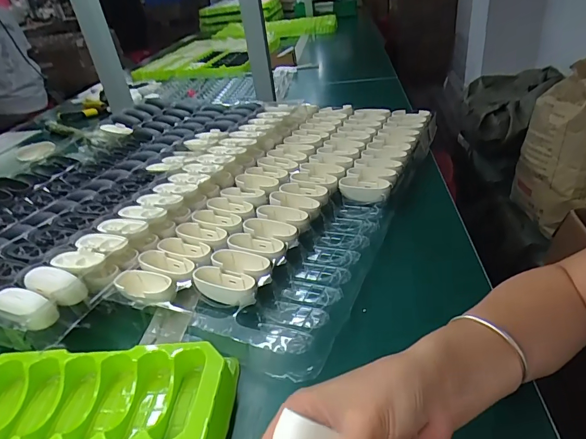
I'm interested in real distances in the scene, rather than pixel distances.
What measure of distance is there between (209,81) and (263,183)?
78.4 centimetres

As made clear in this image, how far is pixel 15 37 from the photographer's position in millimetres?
2208

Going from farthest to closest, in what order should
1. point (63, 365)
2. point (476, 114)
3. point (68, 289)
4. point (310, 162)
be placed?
point (476, 114) > point (310, 162) > point (68, 289) > point (63, 365)

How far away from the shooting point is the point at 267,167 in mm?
607

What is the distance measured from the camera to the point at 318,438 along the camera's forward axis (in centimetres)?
16.9

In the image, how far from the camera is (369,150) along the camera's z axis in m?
0.611

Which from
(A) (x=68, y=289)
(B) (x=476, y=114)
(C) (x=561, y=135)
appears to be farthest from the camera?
(B) (x=476, y=114)

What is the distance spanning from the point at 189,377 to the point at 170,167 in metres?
0.366

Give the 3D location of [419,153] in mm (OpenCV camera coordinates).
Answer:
(203, -107, 621)

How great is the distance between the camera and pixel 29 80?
7.577ft

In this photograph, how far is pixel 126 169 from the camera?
64.5 centimetres

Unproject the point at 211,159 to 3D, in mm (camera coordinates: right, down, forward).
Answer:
(-121, -90, 604)

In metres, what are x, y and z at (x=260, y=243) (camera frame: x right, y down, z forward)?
(-0.036, 0.027, 0.461)

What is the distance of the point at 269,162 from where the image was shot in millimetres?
626

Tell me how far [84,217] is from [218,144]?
0.763ft

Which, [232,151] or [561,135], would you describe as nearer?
[232,151]

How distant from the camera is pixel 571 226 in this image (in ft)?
3.259

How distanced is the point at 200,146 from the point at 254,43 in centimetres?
29.3

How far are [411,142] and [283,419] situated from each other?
1.705 feet

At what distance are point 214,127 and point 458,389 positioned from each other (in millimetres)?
632

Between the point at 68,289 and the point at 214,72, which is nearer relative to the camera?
the point at 68,289

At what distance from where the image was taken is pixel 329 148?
639 millimetres

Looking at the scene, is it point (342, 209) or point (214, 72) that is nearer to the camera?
point (342, 209)
